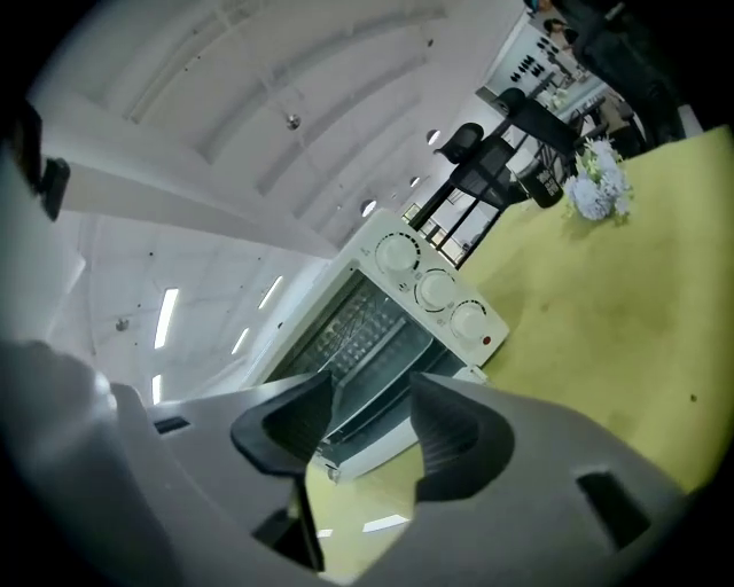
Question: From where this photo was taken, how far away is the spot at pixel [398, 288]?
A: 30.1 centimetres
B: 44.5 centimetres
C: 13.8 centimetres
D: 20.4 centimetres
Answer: D

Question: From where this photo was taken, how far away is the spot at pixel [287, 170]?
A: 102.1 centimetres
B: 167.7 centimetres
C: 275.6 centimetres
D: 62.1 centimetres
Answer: C

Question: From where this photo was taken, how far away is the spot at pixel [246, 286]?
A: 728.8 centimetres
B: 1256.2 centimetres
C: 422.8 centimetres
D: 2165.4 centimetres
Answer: C

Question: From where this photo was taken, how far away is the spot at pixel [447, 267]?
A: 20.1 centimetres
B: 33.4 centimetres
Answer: A

